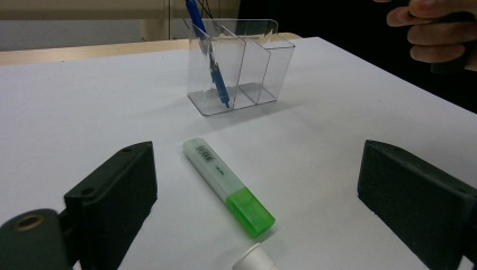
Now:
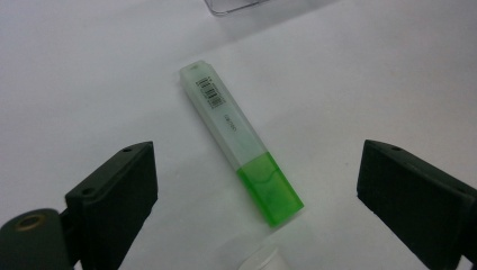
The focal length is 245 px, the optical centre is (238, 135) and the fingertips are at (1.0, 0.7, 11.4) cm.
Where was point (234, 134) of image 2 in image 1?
[222, 176]
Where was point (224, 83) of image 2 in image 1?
[213, 150]
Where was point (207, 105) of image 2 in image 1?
[203, 160]
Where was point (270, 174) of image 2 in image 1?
[249, 200]
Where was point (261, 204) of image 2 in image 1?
[244, 219]
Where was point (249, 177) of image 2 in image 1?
[234, 201]
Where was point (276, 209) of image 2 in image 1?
[256, 221]
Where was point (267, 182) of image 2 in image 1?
[247, 205]
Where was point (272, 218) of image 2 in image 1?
[254, 228]
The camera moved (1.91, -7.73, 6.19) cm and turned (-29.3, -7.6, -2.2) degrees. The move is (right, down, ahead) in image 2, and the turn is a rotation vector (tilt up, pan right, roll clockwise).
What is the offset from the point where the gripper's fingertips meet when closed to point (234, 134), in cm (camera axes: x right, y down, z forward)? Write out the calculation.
Same point in image 1: (222, 176)
Lens distortion: small
With the camera's turn undone = (222, 176) rotated by (29.3, 7.6, 2.2) degrees = (256, 47)
Shift in y = 47 − 134 = -87 px
Pixels from centre = 47 − 135 = -88 px
Depth = (focal length × move down − pixels from centre × move ahead) / shift = (245 × (-7.73) − (-88) × 6.19) / (-87) = (-1893.85 − (-544.72)) / (-87) = -1349.13 / (-87) = 15.5 cm
Right of the camera = (x − centre x) × depth / focal length = (234 − 238) × 15.5 / 245 = -0.3 cm
Down from the camera = (y − centre y) × depth / focal length = (134 − 135) × 15.5 / 245 = -0.1 cm
From the fingertips = (right, down, depth) − fingertips = (-0.3, -0.1, 15.5) − (1.0, 0.7, 11.4) = (-1.3, -0.8, 4.1) cm
Between the fingers? no
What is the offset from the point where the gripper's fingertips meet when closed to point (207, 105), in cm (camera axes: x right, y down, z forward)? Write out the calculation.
Same point in image 1: (203, 160)
Lens distortion: small
With the camera's turn undone = (203, 160) rotated by (29.3, 7.6, 2.2) degrees = (236, 28)
Shift in y = 28 − 105 = -77 px
Pixels from centre = 28 − 135 = -107 px
Depth = (focal length × move down − pixels from centre × move ahead) / shift = (245 × (-7.73) − (-107) × 6.19) / (-77) = (-1893.85 − (-662.33)) / (-77) = -1231.52 / (-77) = 16.0 cm
Right of the camera = (x − centre x) × depth / focal length = (207 − 238) × 16.0 / 245 = -2.0 cm
Down from the camera = (y − centre y) × depth / focal length = (105 − 135) × 16.0 / 245 = -2.0 cm
From the fingertips = (right, down, depth) − fingertips = (-2.0, -2.0, 16.0) − (1.0, 0.7, 11.4) = (-3.0, -2.7, 4.6) cm
Between the fingers? no
